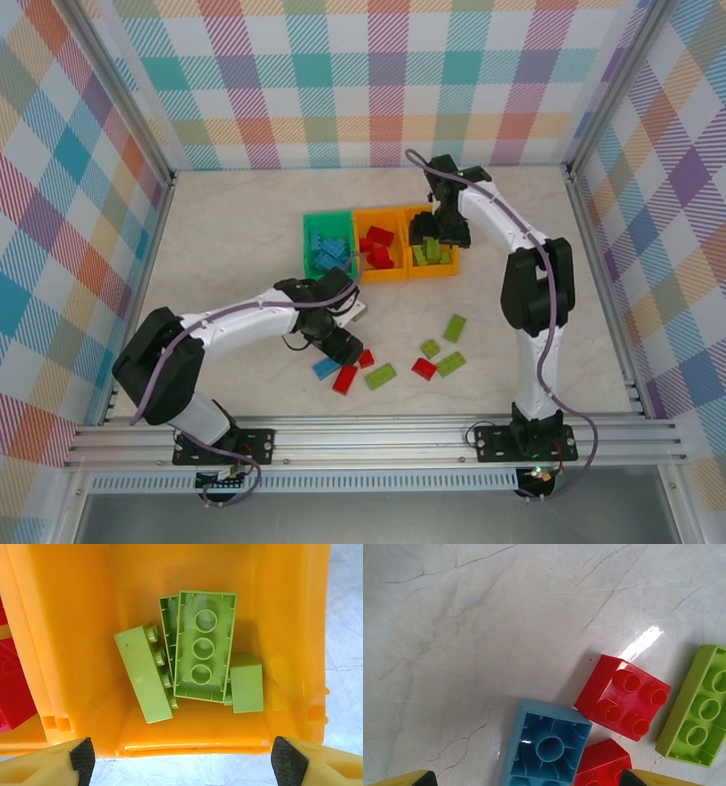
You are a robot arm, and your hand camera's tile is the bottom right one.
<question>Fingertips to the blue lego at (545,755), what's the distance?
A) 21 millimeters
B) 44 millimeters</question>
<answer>A) 21 millimeters</answer>
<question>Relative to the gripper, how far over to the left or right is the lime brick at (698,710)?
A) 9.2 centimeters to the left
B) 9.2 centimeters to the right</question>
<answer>B) 9.2 centimeters to the right</answer>
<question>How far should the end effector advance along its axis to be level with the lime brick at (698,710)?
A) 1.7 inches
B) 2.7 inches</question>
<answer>A) 1.7 inches</answer>
